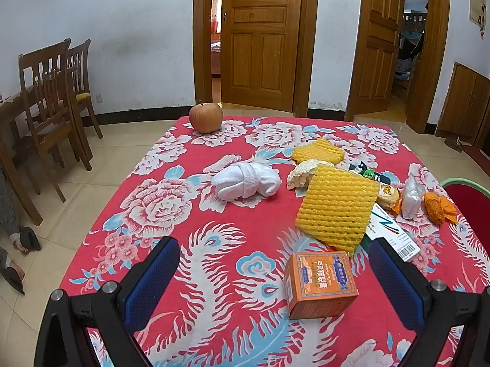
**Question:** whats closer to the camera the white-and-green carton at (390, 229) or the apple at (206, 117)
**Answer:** white-and-green carton

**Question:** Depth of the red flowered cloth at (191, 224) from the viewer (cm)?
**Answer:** 24.7

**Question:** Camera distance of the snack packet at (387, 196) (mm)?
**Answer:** 277

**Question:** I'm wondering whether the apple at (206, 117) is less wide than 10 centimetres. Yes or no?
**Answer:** yes

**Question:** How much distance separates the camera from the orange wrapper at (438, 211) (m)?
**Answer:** 0.250

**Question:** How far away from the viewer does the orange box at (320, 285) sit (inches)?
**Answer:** 5.8

